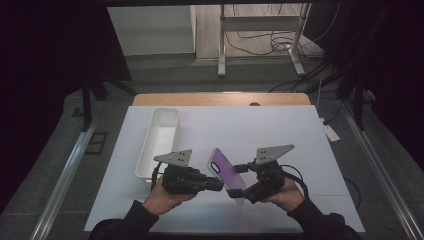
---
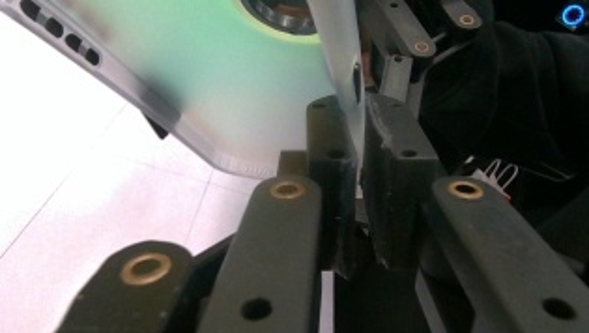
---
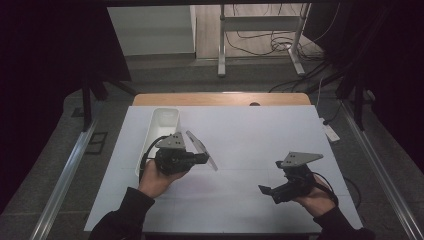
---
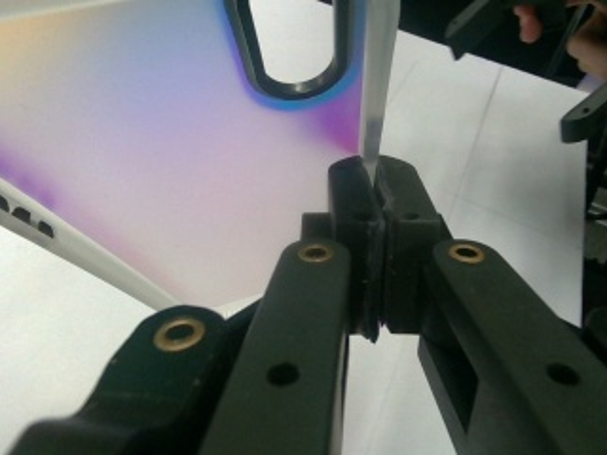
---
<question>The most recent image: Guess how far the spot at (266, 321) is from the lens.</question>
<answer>~0.064 metres</answer>
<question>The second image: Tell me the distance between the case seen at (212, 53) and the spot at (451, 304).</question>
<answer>~0.113 metres</answer>
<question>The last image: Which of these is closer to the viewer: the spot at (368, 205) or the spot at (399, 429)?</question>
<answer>the spot at (368, 205)</answer>
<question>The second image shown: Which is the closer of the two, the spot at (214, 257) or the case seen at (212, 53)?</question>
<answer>the spot at (214, 257)</answer>
